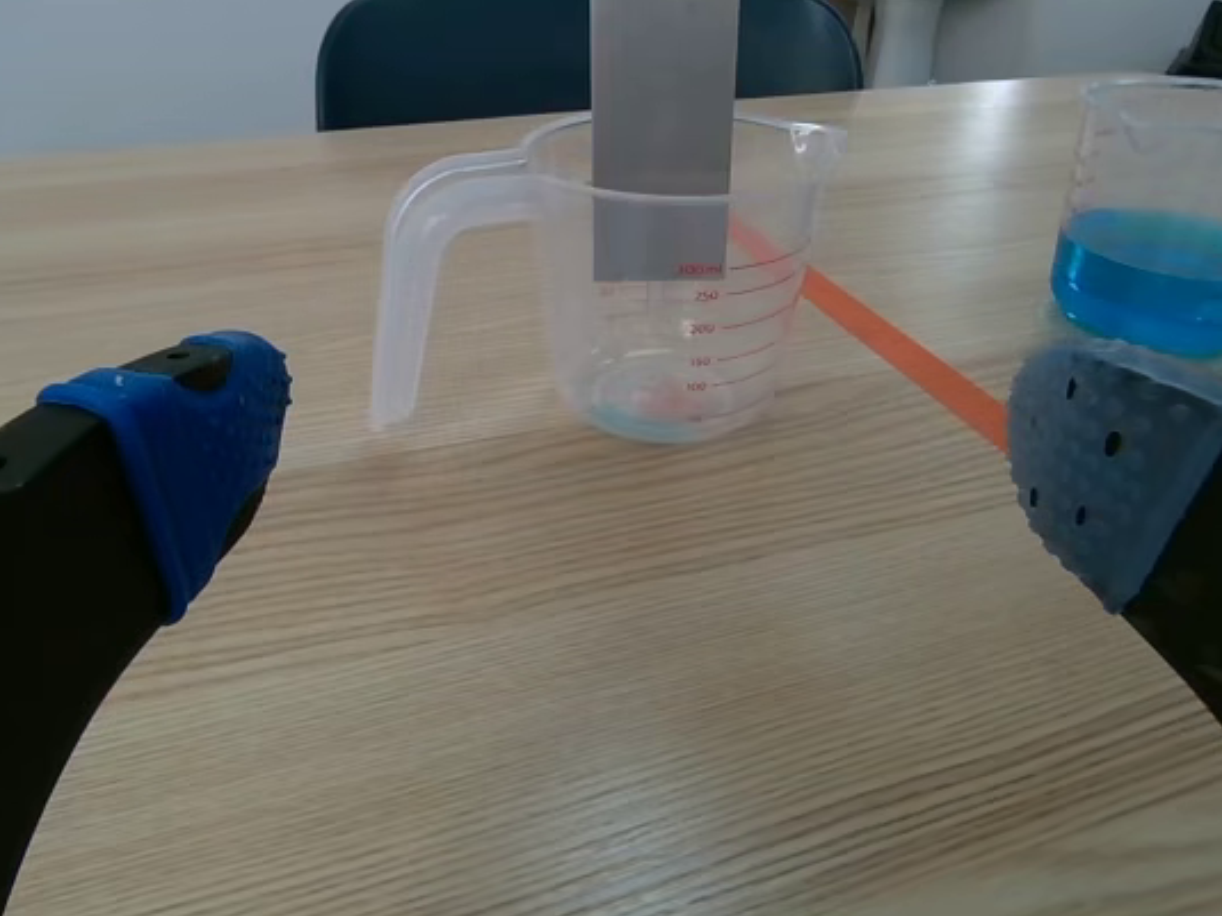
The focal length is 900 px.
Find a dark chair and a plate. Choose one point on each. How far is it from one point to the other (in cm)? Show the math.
Dark chair: pixel (551, 42), depth ≈ 71.8 cm
Plate: pixel (668, 42), depth ≈ 25.6 cm
Difference across the image ≈ 18.3 cm
Depth difference = 71.8 − 25.6 = 46.2 cm
Total distance = √(difference across the image² + depth difference²) = √(18.3² + 46.2²) = 49.7 cm
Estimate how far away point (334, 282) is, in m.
0.39
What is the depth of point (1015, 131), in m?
0.62
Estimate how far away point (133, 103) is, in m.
1.10
